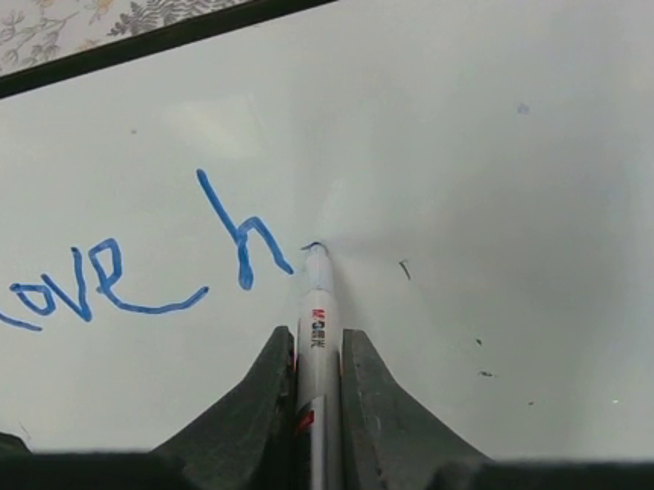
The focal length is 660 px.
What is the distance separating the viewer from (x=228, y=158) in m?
0.188

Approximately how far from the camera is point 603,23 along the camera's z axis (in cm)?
15.9

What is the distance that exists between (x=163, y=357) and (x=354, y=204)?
90mm

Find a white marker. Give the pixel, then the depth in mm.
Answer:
(314, 334), 140 mm

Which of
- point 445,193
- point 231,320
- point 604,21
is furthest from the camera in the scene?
point 231,320

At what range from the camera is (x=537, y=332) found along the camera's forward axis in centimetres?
20.3

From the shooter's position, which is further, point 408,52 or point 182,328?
point 182,328

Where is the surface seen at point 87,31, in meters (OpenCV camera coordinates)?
(-0.178, -0.158, 0.489)

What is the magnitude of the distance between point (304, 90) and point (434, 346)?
3.59 inches

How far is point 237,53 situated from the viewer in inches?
6.81

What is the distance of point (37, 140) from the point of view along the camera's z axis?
0.630 ft

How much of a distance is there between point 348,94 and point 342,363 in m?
0.075

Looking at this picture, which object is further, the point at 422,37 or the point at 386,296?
the point at 386,296

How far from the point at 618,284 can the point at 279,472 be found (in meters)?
0.140

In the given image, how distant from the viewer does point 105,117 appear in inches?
7.32

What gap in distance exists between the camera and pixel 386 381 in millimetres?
108

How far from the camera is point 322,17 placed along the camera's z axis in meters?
0.166

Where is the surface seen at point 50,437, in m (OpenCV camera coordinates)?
(-0.108, 0.075, 0.253)
